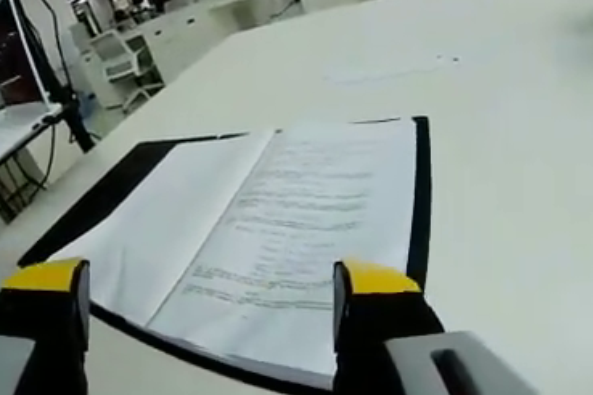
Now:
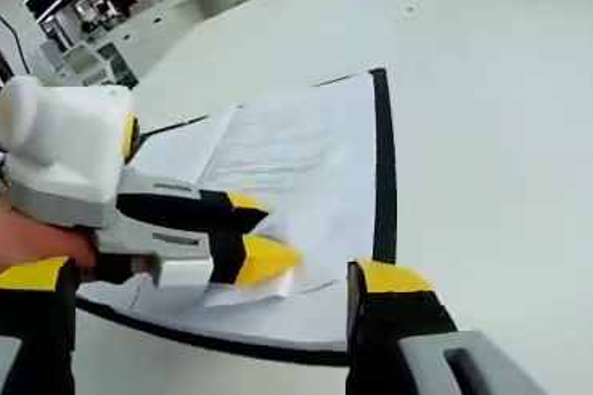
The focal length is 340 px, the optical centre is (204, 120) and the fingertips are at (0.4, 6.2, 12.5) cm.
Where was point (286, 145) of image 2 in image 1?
[325, 181]
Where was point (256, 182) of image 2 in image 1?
[292, 215]
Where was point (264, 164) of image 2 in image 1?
[301, 197]
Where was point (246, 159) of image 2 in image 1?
[283, 190]
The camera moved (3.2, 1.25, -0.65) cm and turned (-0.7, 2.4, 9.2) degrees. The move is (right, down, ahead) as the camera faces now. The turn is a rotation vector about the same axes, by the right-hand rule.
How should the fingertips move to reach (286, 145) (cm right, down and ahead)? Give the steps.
Match in image 1: (325, 181)
Lens distortion: too large to triangulate
Depth by eye ≈ 33.1 cm
Right of the camera ≈ 8.2 cm
Down from the camera ≈ 2.5 cm
Offset = (right, down, depth) - fingertips = (8.2, 2.5, 33.1) - (0.4, 6.2, 12.5) = (7.8, -3.7, 20.6) cm
Would the fingertips close on that exact spot? no
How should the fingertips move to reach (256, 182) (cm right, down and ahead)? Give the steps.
Match in image 1: (292, 215)
Lens distortion: too large to triangulate
Depth by eye ≈ 30.9 cm
Right of the camera = (x - centre x) * depth / focal length = (256 - 204) * 30.9 / 340 = 4.7 cm
Down from the camera = (y - centre y) * depth / focal length = (182 - 120) * 30.9 / 340 = 5.6 cm
Offset = (right, down, depth) - fingertips = (4.7, 5.6, 30.9) - (0.4, 6.2, 12.5) = (4.3, -0.6, 18.4) cm
Would the fingertips close on that exact spot? no
